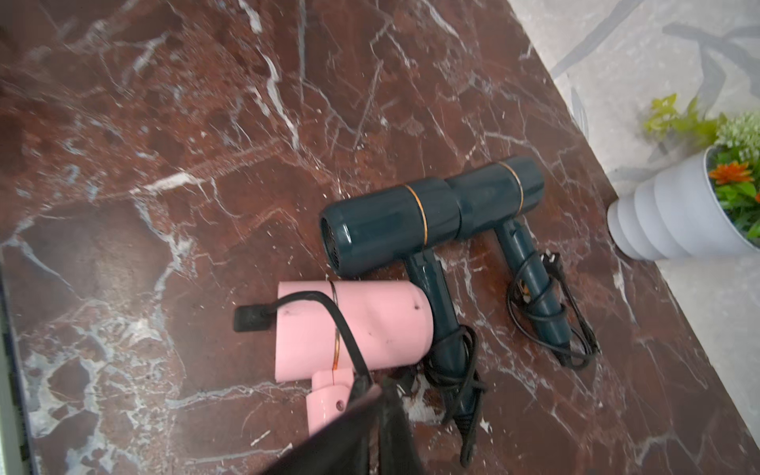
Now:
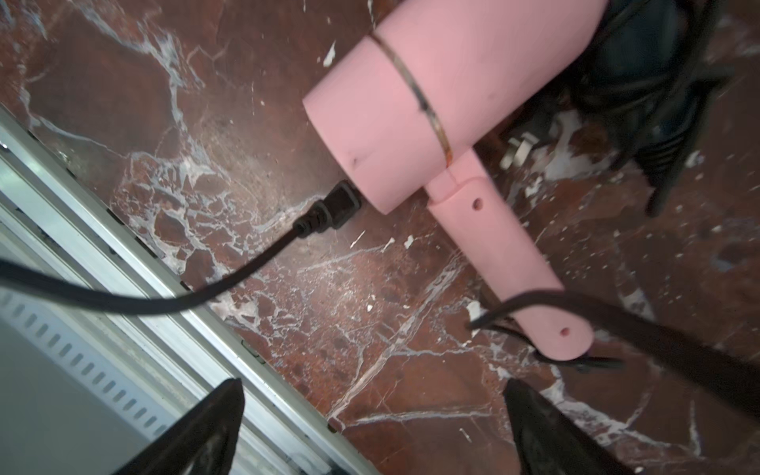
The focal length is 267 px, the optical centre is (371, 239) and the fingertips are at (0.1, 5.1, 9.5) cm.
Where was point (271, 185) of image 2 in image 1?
[206, 366]
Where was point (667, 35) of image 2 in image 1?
[461, 359]
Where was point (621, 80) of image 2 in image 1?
[444, 372]
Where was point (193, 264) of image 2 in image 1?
[66, 427]
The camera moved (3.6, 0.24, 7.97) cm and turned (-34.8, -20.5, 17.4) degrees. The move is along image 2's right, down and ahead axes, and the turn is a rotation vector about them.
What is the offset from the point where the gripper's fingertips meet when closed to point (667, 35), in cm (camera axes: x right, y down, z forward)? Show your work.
In image 1: (461, 359)
Lens distortion: small, but non-square pixels can throw off triangulation
Depth by eye ≈ 11.0 cm
Right of the camera ≈ 12.2 cm
Down from the camera ≈ -7.8 cm
Offset = (right, down, depth) - fingertips = (12.2, -7.8, 11.0) - (0.1, 5.1, 9.5) = (12.1, -12.9, 1.5) cm
Would closing now pinch that exact spot? no
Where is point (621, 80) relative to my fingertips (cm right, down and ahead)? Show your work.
In image 1: (444, 372)
Lens distortion: small, but non-square pixels can throw off triangulation
Depth by eye ≈ 12.1 cm
Right of the camera ≈ 11.4 cm
Down from the camera ≈ -6.8 cm
Offset = (right, down, depth) - fingertips = (11.4, -6.8, 12.1) - (0.1, 5.1, 9.5) = (11.3, -11.9, 2.6) cm
Would closing now pinch that exact spot? no
